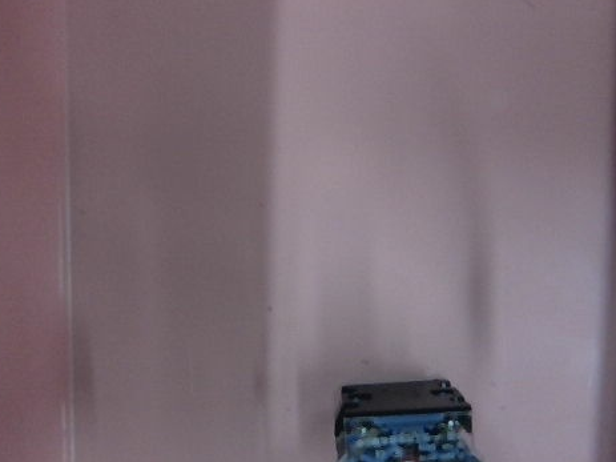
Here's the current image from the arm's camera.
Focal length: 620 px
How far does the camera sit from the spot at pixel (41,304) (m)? The spot at pixel (41,304) sits about 0.167 metres away.
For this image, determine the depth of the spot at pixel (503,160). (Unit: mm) It's roughly 177 millimetres from the lens.
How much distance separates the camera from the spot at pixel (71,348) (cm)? Close to 17.7 centimetres.
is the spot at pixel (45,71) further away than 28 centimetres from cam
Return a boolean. false
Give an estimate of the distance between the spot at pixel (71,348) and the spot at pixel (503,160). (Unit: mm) Approximately 135 millimetres.
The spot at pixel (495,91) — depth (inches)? Close to 6.9 inches.
